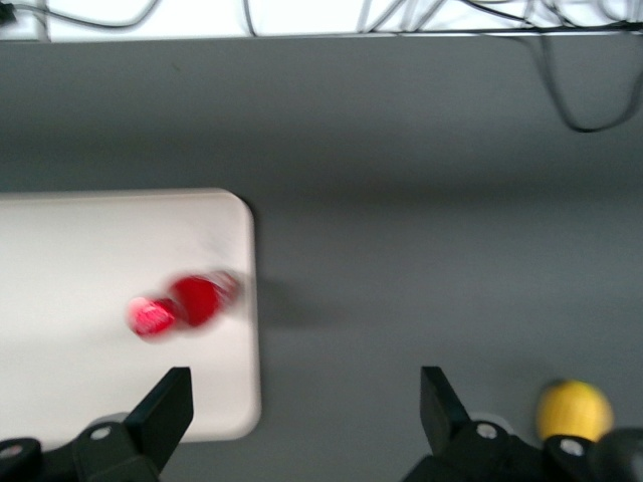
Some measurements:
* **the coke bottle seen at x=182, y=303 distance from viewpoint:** 12in
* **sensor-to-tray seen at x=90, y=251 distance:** 17in
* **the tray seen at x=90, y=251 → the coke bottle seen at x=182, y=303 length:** 8in
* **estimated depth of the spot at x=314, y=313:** 17in
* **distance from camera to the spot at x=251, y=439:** 17in
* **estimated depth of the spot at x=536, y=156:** 18in
